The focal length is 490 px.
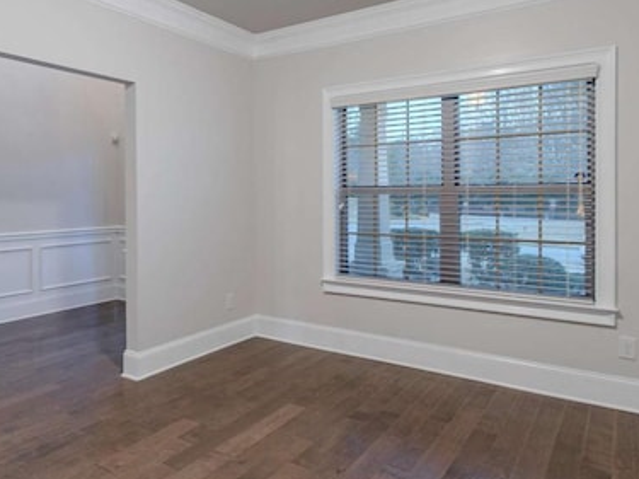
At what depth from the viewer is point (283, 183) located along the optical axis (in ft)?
14.1

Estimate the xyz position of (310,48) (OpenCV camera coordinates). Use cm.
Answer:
(-8, -162, 404)

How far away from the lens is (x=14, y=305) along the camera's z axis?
16.5ft

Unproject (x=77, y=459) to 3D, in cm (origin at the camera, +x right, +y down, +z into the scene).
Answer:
(-119, 107, 243)

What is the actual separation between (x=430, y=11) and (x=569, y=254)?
1.93 metres

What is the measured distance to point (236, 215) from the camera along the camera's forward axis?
14.0ft

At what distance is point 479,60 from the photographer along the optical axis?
11.0ft

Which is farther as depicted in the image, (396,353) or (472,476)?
(396,353)

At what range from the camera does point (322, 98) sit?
13.1 ft

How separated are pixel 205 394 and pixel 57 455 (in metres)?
0.96

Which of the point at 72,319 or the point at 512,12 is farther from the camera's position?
the point at 72,319

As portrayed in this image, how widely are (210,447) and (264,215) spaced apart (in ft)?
7.38

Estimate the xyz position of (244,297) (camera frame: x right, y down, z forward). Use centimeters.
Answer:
(-68, 51, 440)

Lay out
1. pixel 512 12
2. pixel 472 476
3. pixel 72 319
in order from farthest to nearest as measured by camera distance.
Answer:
pixel 72 319, pixel 512 12, pixel 472 476

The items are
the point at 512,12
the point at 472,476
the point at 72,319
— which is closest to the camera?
the point at 472,476

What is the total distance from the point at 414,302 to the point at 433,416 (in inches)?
37.5

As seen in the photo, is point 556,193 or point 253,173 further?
point 253,173

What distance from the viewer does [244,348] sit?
417cm

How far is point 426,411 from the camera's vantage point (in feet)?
10.1

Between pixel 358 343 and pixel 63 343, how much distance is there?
8.41 feet

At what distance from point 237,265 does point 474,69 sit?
246cm

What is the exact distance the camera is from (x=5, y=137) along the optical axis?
4.95 metres

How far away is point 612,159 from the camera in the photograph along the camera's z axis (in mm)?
3011
